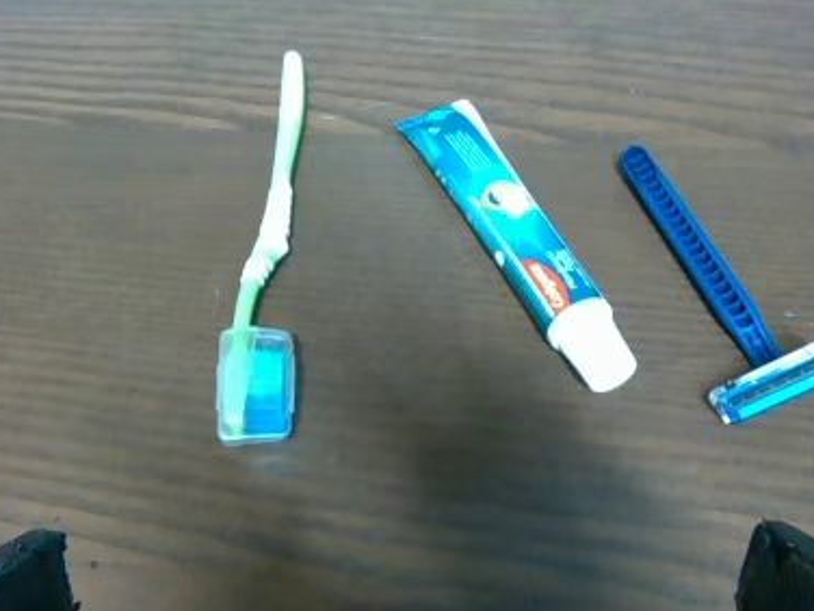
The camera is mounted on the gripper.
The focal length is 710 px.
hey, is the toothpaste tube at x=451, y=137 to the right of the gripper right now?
yes
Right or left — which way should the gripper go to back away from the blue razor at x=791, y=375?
left
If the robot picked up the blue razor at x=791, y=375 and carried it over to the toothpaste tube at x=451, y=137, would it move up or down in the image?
up
